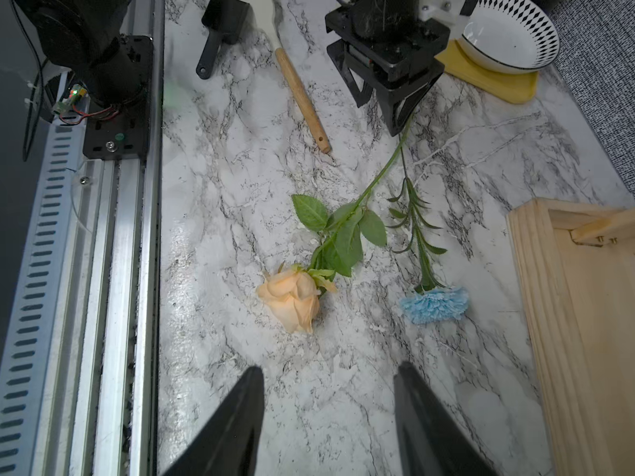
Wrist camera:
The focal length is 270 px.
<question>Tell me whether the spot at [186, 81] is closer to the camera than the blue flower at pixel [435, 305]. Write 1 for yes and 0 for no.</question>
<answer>0</answer>
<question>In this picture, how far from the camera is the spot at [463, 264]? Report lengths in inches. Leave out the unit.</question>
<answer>13.8</answer>
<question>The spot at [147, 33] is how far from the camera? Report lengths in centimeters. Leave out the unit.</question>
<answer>43.0</answer>
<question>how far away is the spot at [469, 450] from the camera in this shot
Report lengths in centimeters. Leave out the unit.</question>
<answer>6.0</answer>
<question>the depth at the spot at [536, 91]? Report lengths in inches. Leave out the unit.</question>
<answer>18.4</answer>
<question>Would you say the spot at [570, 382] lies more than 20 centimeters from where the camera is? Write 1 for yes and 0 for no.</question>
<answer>1</answer>
